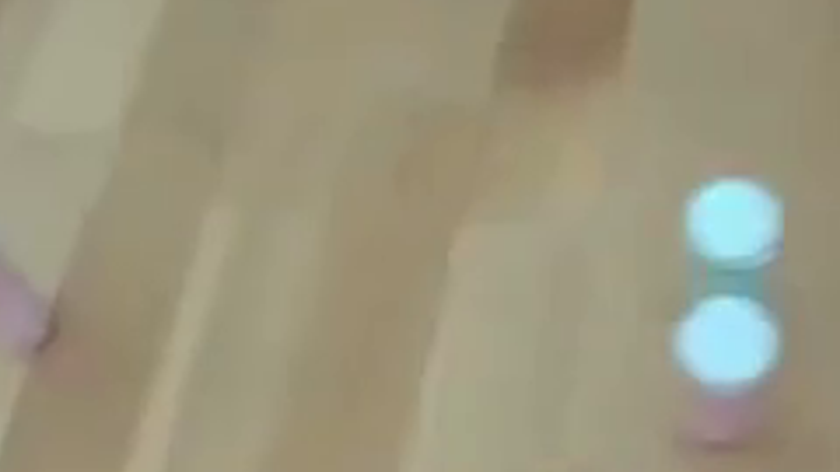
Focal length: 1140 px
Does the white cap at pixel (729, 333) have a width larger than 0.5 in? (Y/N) Y.
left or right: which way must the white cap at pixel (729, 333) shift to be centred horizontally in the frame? Left.
